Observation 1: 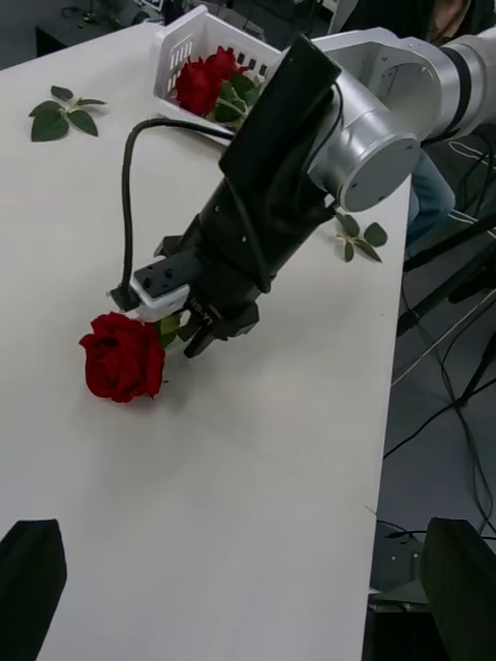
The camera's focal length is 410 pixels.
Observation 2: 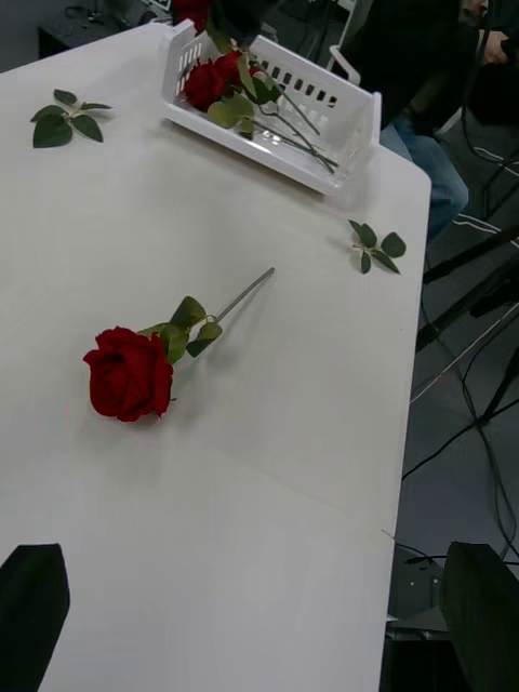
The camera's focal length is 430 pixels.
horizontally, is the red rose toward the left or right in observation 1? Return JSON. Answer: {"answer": "left"}
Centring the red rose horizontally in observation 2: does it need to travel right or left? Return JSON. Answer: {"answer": "right"}
